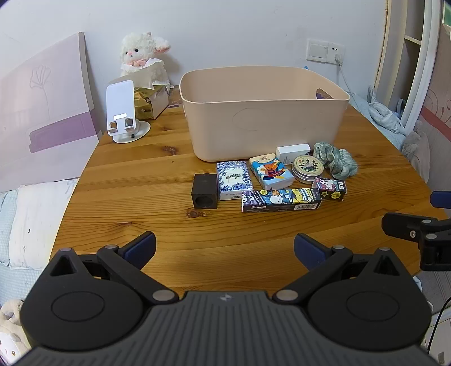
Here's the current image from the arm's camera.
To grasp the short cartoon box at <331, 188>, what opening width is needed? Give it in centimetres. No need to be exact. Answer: 3 centimetres
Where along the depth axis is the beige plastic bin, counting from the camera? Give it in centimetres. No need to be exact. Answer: 28 centimetres
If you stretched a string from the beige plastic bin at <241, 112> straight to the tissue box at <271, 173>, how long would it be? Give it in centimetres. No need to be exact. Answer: 10 centimetres
